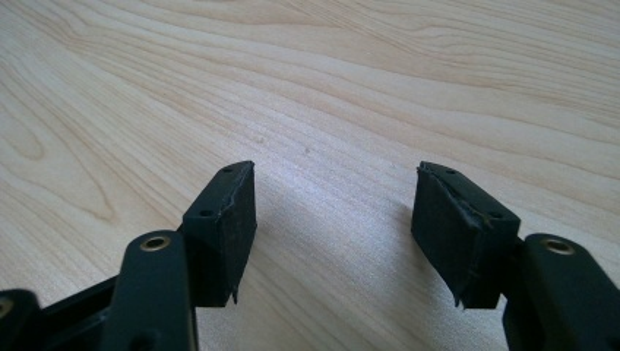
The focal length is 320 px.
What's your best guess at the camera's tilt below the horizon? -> 60 deg
